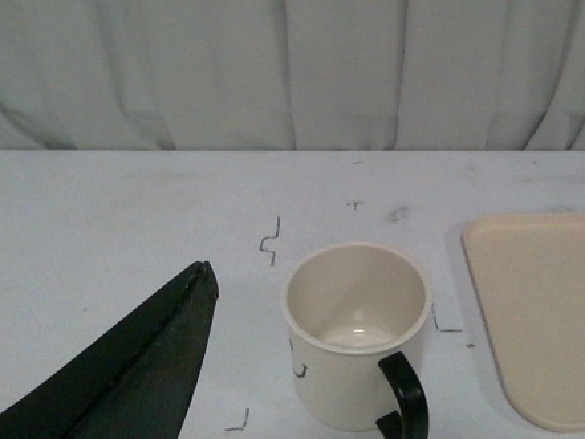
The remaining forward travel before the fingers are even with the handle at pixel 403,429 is eighty-seven millimetres.
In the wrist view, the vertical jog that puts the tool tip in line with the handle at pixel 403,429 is one hundred eighty-eight millimetres down.
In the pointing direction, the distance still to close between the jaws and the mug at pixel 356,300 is two hundred seven millimetres.
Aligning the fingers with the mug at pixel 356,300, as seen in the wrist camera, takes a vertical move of two hundred eighteen millimetres down.
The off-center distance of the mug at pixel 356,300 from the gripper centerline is twenty millimetres to the left.
